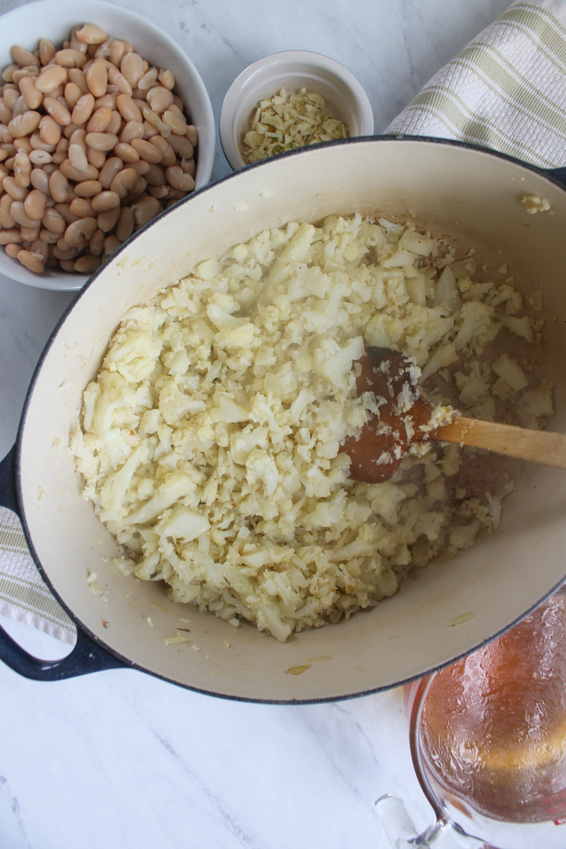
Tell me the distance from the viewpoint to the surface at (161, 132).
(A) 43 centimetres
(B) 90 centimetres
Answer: A
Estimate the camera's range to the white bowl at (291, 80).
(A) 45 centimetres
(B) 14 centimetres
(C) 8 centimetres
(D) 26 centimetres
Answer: A
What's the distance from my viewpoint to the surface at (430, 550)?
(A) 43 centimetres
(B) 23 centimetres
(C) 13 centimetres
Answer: A
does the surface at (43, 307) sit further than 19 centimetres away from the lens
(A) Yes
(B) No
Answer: A
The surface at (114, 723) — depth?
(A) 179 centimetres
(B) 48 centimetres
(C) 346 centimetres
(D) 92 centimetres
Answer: B
